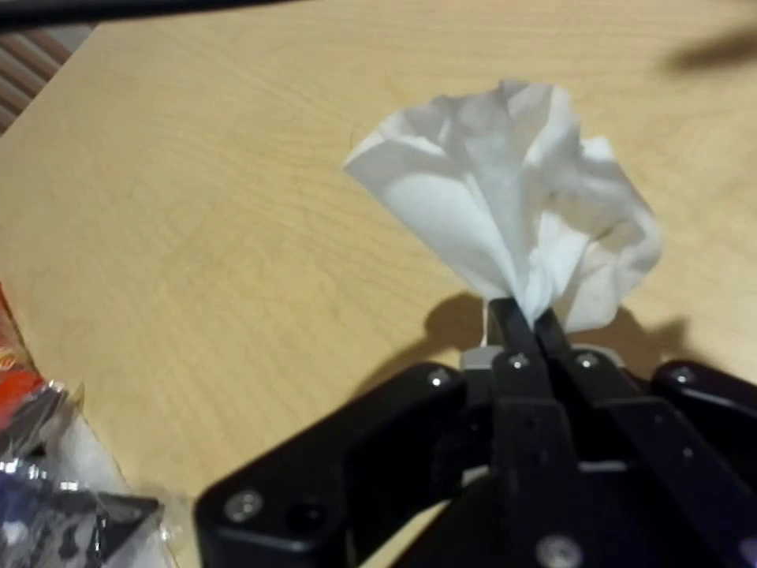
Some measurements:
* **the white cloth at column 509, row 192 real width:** 5.2 cm
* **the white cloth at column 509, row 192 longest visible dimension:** 7.6 cm
